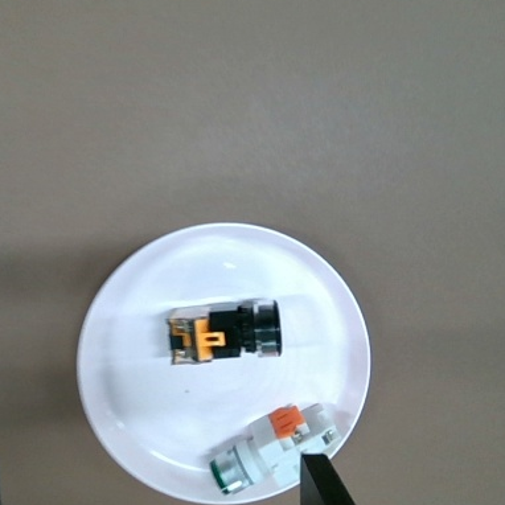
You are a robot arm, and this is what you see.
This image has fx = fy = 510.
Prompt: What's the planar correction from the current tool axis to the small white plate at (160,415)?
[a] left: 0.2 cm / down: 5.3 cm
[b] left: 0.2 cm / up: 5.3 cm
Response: a

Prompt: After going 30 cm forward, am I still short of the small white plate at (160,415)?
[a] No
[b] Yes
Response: a

